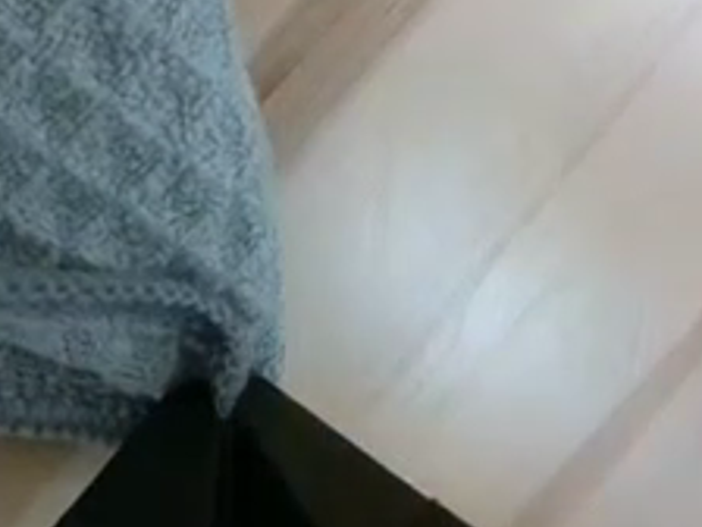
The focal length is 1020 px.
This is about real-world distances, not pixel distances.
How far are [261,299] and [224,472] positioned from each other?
44mm

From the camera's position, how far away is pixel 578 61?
123mm

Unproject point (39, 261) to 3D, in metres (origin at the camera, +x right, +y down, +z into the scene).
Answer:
(-0.037, 0.000, 0.116)

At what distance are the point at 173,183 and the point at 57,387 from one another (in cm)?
2.8

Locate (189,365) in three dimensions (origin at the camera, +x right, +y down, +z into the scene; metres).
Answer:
(-0.020, 0.013, 0.124)

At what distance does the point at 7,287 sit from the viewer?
11.3cm

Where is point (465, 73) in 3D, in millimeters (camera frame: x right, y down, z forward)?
(12, -21, 117)

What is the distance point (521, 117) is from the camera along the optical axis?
0.401ft

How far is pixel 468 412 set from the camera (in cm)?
13.5

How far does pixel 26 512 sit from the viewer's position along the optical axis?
0.409 feet

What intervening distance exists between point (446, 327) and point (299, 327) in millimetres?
19

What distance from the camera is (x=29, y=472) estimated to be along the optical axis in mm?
125

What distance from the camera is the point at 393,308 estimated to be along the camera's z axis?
124mm

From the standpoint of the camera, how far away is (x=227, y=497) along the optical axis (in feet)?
0.278

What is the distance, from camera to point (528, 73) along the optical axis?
12.1 cm
